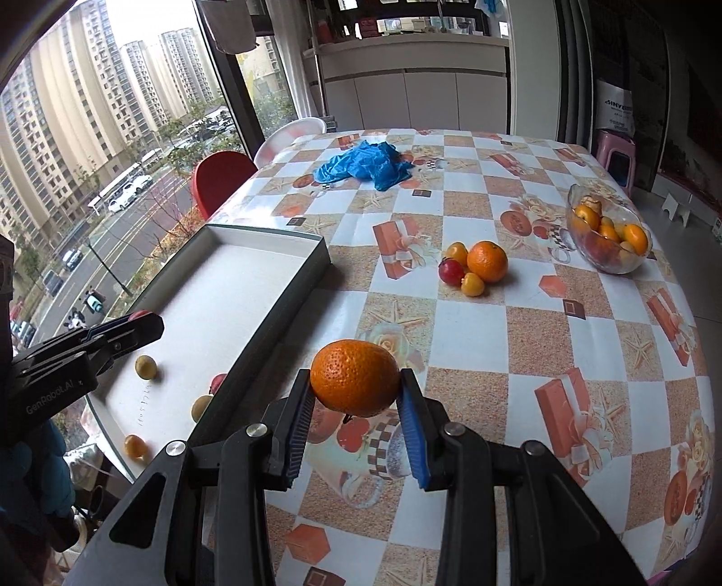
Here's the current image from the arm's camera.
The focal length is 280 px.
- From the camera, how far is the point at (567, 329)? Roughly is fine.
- 190 mm.
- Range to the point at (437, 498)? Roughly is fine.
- 140 mm.
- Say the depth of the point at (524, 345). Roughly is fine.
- 192 mm.
